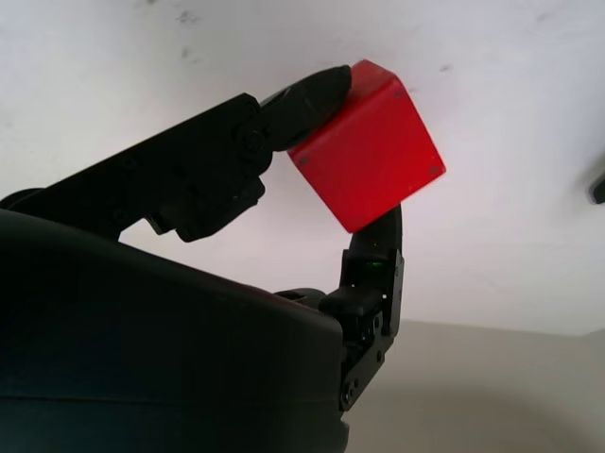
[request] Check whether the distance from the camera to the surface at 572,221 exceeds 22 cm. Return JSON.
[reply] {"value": true}
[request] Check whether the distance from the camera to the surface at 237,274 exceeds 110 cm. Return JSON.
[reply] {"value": false}
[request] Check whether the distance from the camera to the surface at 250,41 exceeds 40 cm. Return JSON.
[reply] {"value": false}
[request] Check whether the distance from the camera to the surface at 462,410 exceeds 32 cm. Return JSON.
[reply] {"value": true}
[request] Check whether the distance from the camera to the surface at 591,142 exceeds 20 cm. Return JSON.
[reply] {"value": true}
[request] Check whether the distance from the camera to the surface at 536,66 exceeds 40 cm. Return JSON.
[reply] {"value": false}
